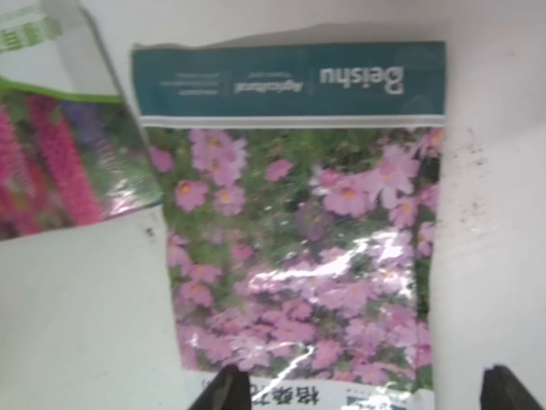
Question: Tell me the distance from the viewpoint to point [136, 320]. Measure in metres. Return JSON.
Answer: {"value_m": 0.194}

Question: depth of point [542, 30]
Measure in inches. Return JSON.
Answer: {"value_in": 4.1}

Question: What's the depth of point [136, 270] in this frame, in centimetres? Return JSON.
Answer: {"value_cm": 18.4}

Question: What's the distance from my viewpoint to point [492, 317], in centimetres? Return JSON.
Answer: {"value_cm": 14.9}

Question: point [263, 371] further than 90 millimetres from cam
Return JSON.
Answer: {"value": true}

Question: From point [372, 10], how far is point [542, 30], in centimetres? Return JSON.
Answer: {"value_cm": 5.6}

